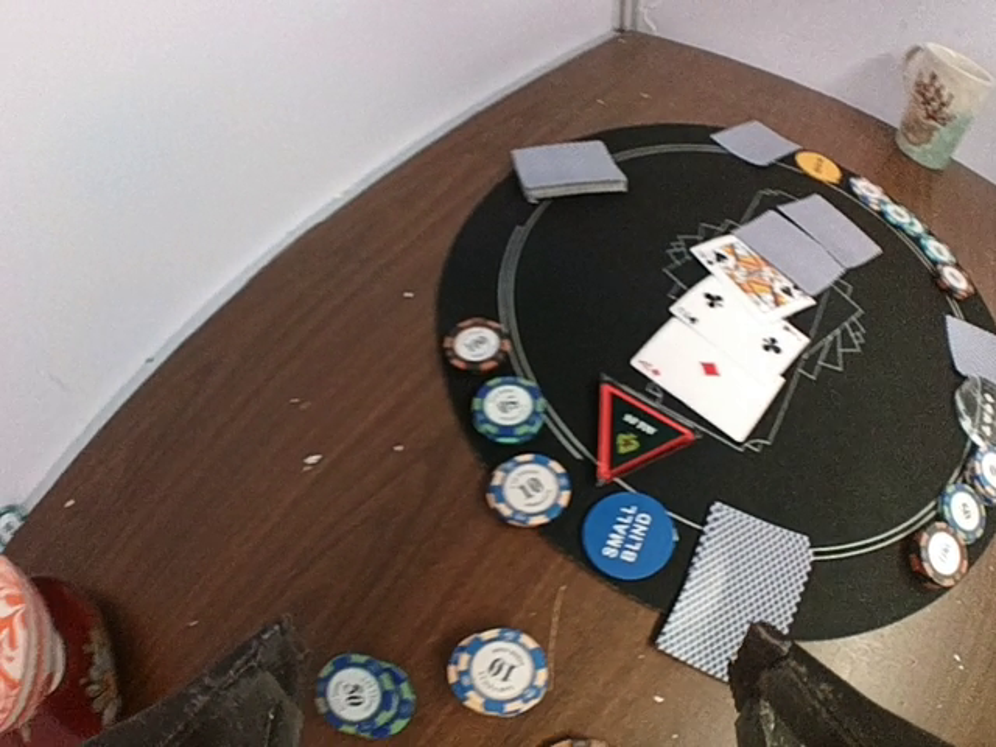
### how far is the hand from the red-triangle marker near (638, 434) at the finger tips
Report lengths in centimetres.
Approximately 21.4 cm

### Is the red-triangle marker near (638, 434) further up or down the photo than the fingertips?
Up

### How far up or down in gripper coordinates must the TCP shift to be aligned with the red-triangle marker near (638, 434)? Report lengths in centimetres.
Down: 5.8 cm

